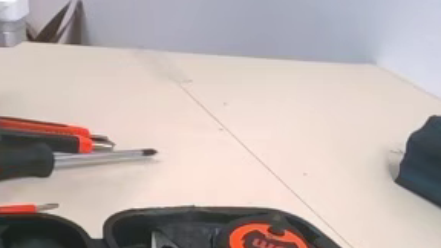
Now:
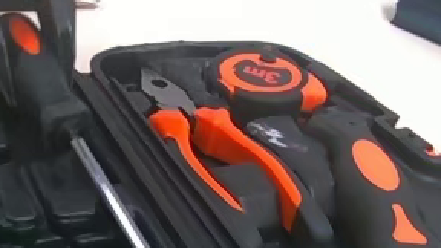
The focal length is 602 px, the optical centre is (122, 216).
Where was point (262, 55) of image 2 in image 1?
[271, 227]
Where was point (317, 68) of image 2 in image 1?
[324, 243]
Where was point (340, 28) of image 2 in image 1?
[346, 185]
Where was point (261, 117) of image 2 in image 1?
out of view
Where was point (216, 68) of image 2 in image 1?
[226, 238]
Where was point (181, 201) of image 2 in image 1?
out of view
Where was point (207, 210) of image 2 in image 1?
out of view
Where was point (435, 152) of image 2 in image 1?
out of view
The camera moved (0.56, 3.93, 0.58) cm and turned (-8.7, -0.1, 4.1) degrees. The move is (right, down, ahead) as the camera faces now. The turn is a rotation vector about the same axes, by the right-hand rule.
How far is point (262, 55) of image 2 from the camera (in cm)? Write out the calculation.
Same point in image 1: (271, 227)
Lens distortion: small
Corrected for the turn = (271, 227) rotated by (8.7, 0.1, -4.1) degrees = (271, 124)
Shift in y = 124 − 55 = 69 px
Pixels from centre = 124 − 216 = -92 px
Depth = (focal length × move down − pixels from centre × move ahead) ÷ shift = (602 × 3.93 − (-92) × 0.58) ÷ 69 = (2365.86 − (-53.36)) ÷ 69 = 2419.22 ÷ 69 = 35.1 cm
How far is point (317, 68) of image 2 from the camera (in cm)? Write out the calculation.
Same point in image 1: (324, 243)
Lens distortion: small
Corrected for the turn = (324, 243) rotated by (8.7, 0.1, -4.1) degrees = (325, 137)
Shift in y = 137 − 68 = 69 px
Pixels from centre = 137 − 216 = -79 px
Depth = (focal length × move down − pixels from centre × move ahead) ÷ shift = (602 × 3.93 − (-79) × 0.58) ÷ 69 = (2365.86 − (-45.82)) ÷ 69 = 2411.68 ÷ 69 = 35.0 cm
